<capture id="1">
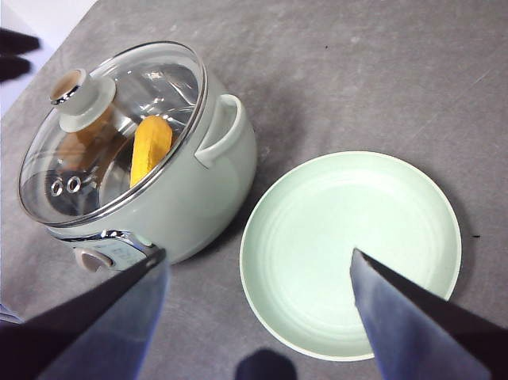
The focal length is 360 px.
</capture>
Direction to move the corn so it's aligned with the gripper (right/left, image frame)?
Right

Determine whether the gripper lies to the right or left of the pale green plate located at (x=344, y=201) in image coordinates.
Left

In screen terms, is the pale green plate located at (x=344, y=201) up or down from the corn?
Down

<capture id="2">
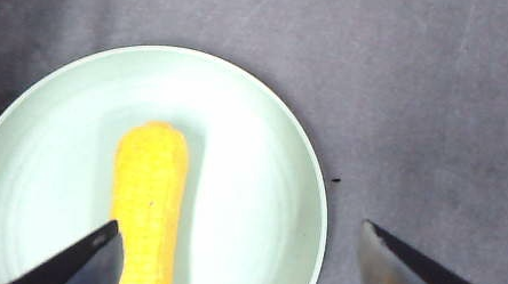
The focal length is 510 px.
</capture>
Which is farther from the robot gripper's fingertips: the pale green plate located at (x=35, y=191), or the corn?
The pale green plate

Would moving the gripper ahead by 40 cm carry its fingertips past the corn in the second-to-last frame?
Yes

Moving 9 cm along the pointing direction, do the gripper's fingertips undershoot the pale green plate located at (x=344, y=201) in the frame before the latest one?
Yes

